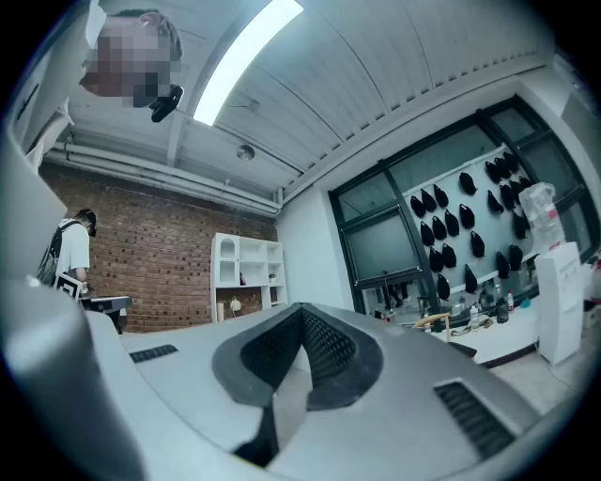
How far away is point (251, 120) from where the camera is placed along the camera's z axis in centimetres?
131.4

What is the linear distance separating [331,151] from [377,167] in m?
0.71

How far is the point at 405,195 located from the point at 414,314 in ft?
4.75

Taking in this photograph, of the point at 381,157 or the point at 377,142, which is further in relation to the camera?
the point at 381,157

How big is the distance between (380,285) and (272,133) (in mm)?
2296

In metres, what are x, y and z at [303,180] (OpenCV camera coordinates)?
(-0.008, -0.886, 2.238)

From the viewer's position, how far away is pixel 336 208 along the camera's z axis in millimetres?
2259

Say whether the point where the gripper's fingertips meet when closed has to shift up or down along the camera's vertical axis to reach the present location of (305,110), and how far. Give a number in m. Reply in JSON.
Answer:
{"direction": "up", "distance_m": 1.464}

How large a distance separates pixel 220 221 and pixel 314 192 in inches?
60.47

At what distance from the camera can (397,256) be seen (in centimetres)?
150.7

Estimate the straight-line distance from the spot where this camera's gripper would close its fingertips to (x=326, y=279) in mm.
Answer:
1774

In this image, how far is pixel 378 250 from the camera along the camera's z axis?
168.5cm

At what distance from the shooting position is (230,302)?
1.68 metres

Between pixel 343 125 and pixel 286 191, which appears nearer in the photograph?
pixel 343 125

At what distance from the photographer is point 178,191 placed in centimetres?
153.5

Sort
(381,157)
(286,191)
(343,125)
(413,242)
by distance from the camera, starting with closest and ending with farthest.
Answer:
(413,242) < (343,125) < (381,157) < (286,191)

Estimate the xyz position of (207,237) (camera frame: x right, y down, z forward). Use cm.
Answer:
(-135.2, 3.4, 174.5)

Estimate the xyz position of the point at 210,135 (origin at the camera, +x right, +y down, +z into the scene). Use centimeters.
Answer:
(-115.5, -122.5, 135.0)

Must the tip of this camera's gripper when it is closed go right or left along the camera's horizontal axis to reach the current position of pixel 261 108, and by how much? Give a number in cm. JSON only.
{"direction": "left", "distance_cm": 45.8}

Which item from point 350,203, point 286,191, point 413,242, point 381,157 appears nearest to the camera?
point 413,242

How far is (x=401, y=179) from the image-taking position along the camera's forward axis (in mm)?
1620

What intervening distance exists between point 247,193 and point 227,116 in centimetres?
105.9

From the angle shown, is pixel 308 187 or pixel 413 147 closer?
pixel 413 147

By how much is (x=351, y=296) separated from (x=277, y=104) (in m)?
2.44

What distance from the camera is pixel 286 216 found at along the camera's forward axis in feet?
8.59

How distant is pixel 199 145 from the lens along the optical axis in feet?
4.65

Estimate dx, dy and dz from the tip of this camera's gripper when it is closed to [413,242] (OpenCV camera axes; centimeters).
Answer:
(122.7, 3.8, 124.4)
